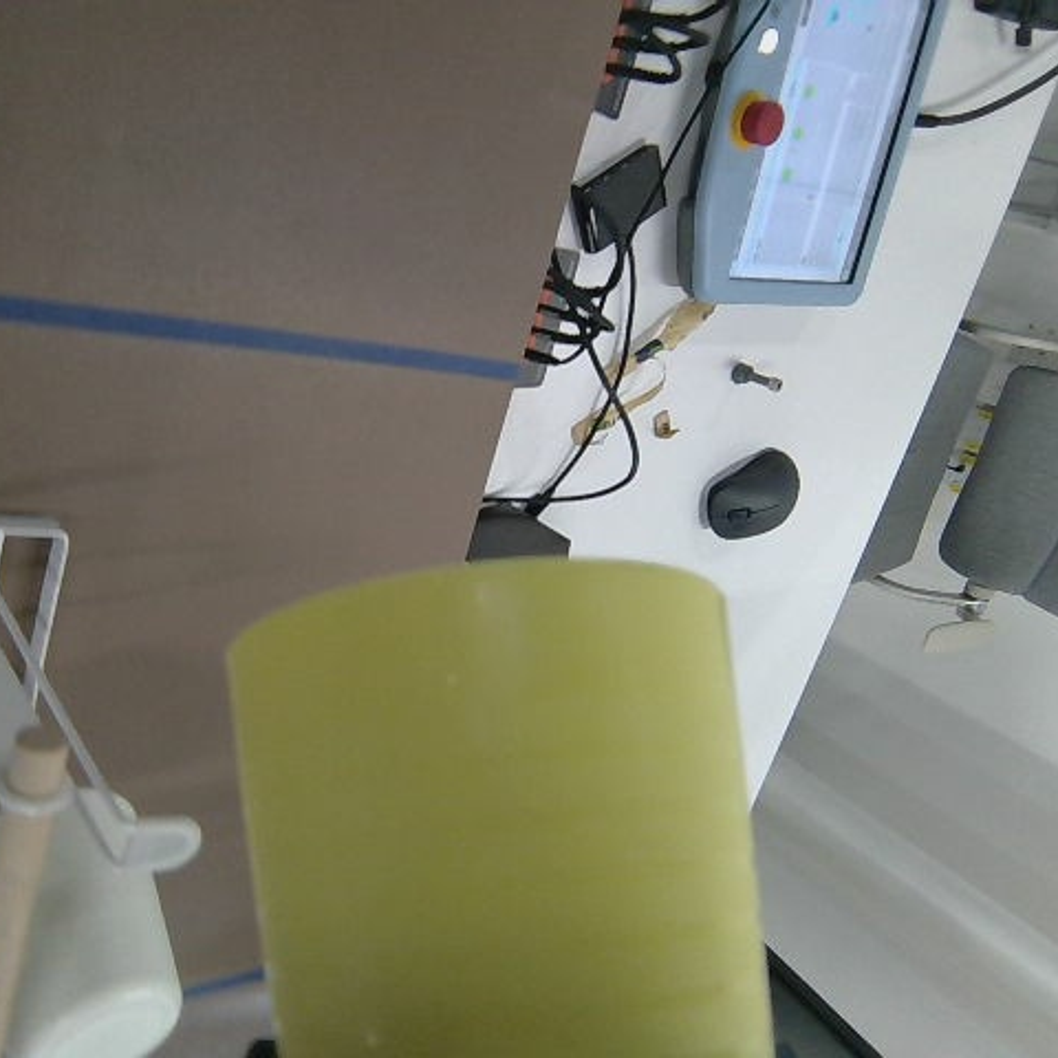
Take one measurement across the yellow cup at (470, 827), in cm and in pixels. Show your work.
Real size ≈ 6.1 cm
Opposite edges: (252, 852), (747, 796)
Size in the image = √((747 − 252)² + (852 − 796)²) = 498 px
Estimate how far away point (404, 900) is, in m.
0.110
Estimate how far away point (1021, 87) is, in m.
0.893
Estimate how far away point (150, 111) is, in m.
0.381
